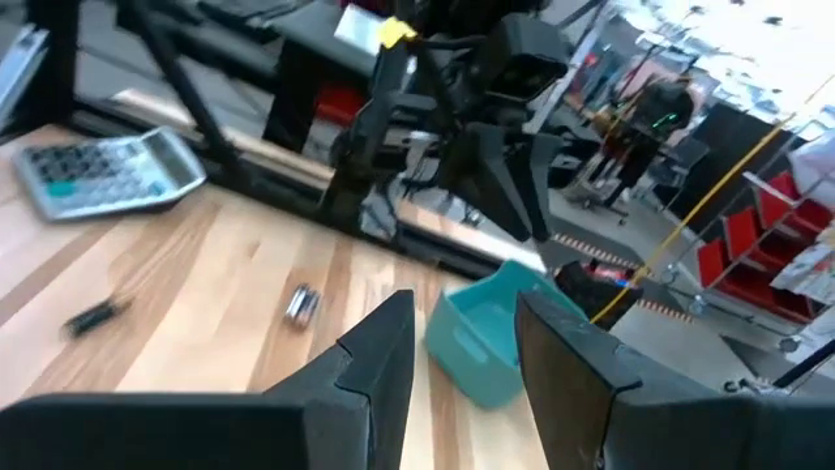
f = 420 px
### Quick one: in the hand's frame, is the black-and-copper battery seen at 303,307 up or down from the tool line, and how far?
6.6 in down

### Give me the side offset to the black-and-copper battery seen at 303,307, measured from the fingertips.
5.4 in to the left

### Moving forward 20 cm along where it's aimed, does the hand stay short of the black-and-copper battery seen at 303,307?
Yes

